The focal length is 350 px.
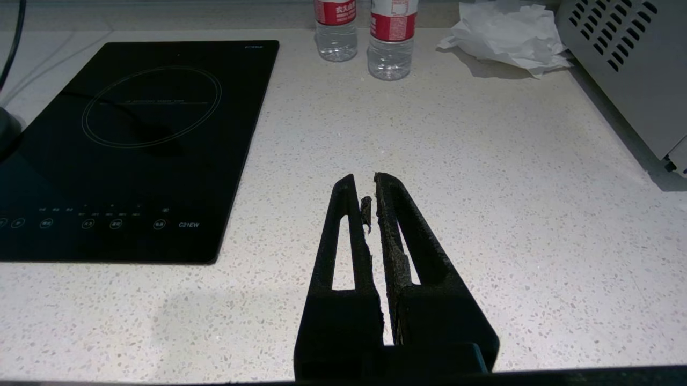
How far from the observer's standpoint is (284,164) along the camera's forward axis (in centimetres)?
40.6

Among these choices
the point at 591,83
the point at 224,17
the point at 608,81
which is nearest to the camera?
the point at 608,81

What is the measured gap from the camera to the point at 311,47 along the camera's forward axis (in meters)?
0.58

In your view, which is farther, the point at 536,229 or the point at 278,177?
the point at 278,177

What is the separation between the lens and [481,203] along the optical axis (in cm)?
36.3

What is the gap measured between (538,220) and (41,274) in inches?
19.12

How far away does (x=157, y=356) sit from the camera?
0.28m

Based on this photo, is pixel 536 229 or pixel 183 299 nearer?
pixel 183 299

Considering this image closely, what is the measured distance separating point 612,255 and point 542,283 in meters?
0.08

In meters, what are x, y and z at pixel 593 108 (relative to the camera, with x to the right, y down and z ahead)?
(0.337, -0.117, 0.457)

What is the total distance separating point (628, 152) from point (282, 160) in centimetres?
41.3

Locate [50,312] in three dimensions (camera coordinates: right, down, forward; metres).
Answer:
(-0.256, 0.103, 0.301)

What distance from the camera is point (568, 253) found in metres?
0.32

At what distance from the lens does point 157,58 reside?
0.56 metres

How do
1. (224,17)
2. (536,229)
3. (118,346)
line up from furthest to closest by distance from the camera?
1. (224,17)
2. (536,229)
3. (118,346)

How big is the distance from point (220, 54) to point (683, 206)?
639 millimetres

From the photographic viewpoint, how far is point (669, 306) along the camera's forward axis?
11.47 inches

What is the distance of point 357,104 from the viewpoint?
1.558 feet

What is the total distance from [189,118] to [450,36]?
1.349ft

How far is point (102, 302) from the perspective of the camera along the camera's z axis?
306mm

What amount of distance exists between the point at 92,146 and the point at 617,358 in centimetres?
58.3

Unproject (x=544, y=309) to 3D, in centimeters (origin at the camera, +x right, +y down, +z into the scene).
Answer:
(17.3, 9.7, 29.2)
